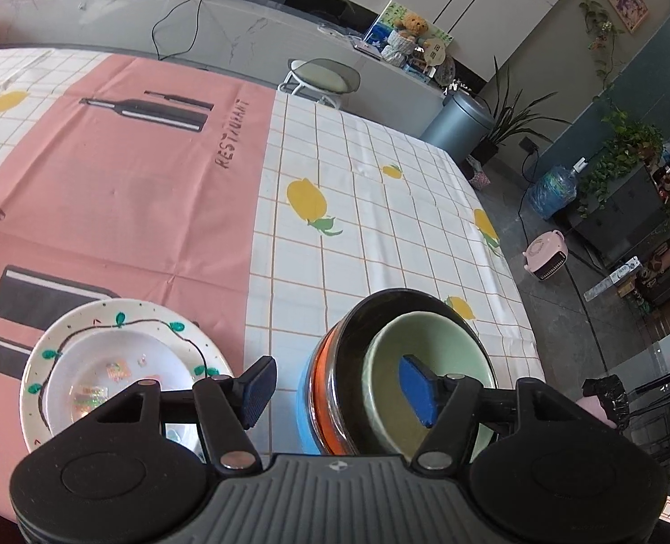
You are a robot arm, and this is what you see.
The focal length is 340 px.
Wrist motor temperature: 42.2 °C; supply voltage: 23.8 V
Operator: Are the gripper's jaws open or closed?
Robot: They are open.
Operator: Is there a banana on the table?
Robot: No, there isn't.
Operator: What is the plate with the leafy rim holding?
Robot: A smaller white dish is sitting on the plate.
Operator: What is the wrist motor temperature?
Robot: The wrist motor temperature is 42.2 °C.
Operator: The stool near (323, 74) is it farther from camera than the pale green bowl near (430, 343)? (Y/N)
Robot: Y
